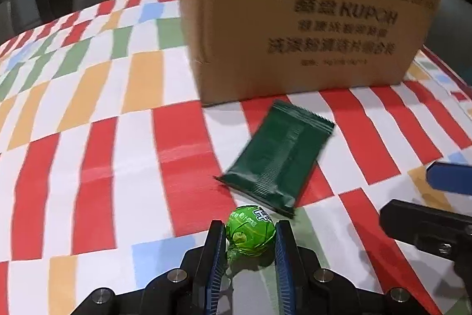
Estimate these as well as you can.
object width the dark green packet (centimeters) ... 5
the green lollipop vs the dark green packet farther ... dark green packet
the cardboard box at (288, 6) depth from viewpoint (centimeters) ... 15
